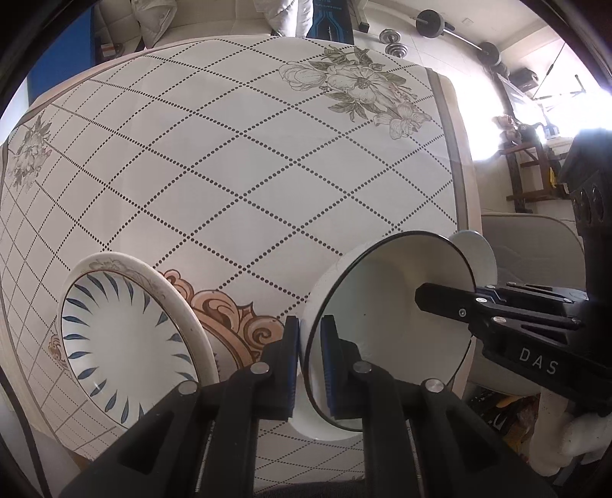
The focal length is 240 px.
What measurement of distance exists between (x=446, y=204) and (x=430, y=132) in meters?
0.095

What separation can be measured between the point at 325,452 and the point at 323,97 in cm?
43.9

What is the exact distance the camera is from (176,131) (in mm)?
183

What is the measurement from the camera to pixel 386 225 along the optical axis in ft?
0.753

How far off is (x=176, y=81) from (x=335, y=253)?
26.6 cm

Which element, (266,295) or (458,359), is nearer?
(458,359)

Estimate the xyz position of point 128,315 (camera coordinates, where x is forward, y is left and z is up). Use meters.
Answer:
(0.165, 0.165, -0.050)

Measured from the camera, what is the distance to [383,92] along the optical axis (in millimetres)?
219

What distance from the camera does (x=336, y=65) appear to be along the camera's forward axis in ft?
0.676

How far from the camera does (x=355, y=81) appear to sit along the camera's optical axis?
212 mm

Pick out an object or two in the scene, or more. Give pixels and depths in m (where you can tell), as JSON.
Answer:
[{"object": "tablecloth", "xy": [249, 184], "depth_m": 0.202}, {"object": "plain white bowl", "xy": [325, 427]}, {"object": "blue-rimmed bowl", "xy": [478, 253], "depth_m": 0.194}]

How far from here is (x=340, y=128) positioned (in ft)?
0.700

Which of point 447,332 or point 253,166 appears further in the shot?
point 253,166

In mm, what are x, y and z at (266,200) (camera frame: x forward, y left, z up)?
(206, 38, 55)

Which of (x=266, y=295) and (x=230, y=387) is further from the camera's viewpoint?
(x=266, y=295)

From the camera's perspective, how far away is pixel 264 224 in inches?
8.16

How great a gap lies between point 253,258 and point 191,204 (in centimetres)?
7.8

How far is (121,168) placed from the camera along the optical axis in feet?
0.569
